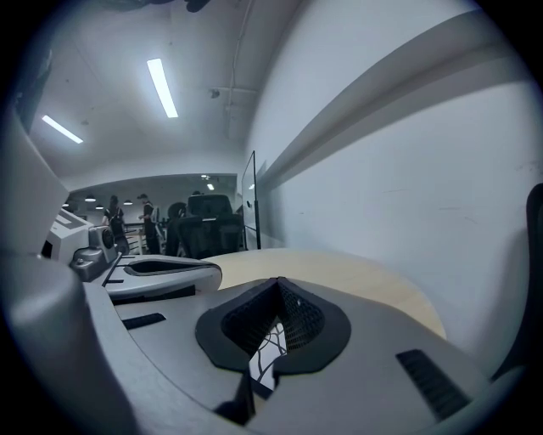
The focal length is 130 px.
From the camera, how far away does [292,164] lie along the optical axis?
1.14 m

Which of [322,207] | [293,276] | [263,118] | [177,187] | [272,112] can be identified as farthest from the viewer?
[177,187]

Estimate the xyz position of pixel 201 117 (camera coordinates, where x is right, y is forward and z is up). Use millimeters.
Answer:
(-1576, 2120, 2089)

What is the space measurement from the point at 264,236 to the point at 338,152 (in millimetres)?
1762

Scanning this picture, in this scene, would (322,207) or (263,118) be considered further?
(263,118)

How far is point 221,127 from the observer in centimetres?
256.3

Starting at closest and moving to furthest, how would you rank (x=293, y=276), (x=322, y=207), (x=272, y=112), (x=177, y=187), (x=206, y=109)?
(x=293, y=276) < (x=322, y=207) < (x=272, y=112) < (x=206, y=109) < (x=177, y=187)

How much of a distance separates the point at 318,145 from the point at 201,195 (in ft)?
2.85

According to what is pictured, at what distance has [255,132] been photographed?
1804mm

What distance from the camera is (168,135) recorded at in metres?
2.35

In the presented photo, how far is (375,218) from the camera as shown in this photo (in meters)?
0.48

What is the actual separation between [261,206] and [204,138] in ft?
7.97

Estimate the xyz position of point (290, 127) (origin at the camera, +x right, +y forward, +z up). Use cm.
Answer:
(11.0, 81.1, 62.8)

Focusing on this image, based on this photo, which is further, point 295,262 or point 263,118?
point 263,118

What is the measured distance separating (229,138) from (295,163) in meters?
2.76

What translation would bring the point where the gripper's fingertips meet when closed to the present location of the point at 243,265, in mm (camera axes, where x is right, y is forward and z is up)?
(-150, 502, -199)

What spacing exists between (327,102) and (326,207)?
58.7cm

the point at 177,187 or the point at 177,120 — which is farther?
the point at 177,187

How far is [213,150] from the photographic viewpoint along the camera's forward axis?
2834 millimetres

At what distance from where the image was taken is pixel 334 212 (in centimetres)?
71.9

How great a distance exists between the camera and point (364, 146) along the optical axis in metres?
0.49

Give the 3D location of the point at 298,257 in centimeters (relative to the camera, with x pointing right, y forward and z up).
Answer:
(12.6, 67.3, -23.2)

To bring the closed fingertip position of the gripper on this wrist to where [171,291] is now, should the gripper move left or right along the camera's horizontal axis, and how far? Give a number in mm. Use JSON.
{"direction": "left", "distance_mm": 70}

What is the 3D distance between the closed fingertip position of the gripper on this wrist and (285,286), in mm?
21

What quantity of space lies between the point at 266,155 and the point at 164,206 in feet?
10.31

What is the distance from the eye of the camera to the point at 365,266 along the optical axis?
45.0 centimetres

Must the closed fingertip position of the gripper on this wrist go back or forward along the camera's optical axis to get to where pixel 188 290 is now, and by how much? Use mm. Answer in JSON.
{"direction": "back", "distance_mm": 24}
